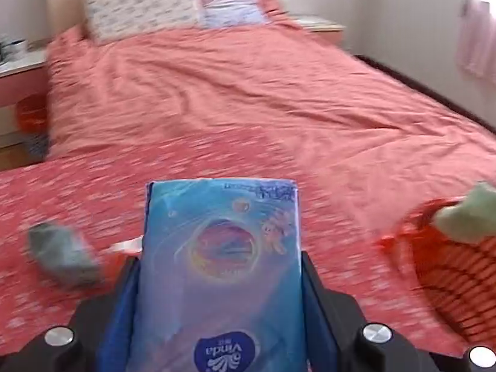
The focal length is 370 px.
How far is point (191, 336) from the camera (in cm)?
9.5
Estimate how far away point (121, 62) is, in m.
1.543
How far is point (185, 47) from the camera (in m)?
1.716
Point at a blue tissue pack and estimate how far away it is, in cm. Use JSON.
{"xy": [219, 320], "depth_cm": 9.7}
